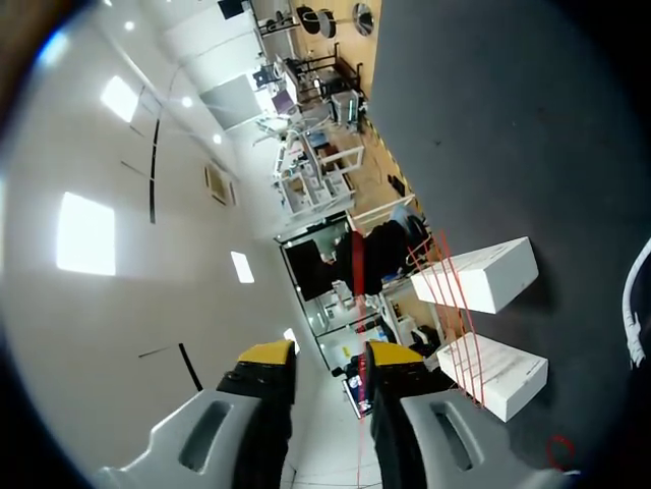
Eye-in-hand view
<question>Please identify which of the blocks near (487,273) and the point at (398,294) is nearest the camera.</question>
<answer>blocks near (487,273)</answer>
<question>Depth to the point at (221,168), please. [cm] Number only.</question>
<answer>410.3</answer>
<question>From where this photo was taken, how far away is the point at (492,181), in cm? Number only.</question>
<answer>24.4</answer>
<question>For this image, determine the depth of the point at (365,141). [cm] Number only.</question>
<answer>266.6</answer>
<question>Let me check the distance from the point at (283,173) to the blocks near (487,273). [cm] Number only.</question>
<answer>274.4</answer>
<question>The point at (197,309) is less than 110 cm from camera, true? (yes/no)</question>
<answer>no</answer>
